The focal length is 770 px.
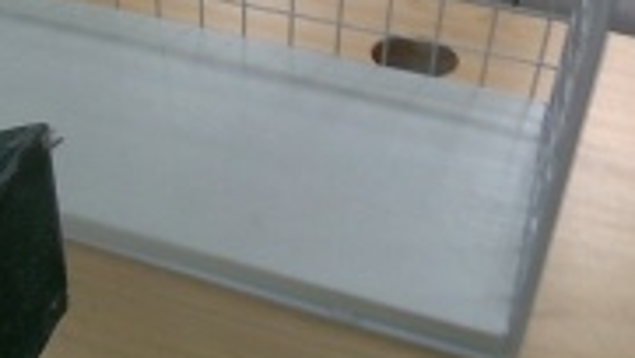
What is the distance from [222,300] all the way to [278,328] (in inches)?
0.93

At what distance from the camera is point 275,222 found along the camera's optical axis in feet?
0.96

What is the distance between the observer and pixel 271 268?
0.27 m

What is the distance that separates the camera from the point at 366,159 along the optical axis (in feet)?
1.07

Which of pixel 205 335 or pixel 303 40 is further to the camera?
pixel 303 40

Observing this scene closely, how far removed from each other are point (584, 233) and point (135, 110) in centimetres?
20.3

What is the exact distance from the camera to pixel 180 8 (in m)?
0.45

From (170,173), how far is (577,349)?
0.551 ft

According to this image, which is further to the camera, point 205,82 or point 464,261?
point 205,82

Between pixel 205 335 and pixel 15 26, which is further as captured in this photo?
pixel 15 26

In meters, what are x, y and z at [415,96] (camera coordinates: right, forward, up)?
(0.048, 0.367, 0.040)

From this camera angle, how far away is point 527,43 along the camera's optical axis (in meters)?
0.43

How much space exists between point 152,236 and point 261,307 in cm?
4.7

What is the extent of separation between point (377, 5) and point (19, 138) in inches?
15.52

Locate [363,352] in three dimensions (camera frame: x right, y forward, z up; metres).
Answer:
(0.016, 0.260, -0.057)

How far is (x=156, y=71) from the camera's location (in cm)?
37.5

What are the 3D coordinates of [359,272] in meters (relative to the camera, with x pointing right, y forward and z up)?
(0.015, 0.271, -0.032)

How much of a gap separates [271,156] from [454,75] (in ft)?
0.41

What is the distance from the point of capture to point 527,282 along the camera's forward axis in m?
0.24

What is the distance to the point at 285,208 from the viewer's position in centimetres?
29.9

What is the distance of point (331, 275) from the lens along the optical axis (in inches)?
10.61
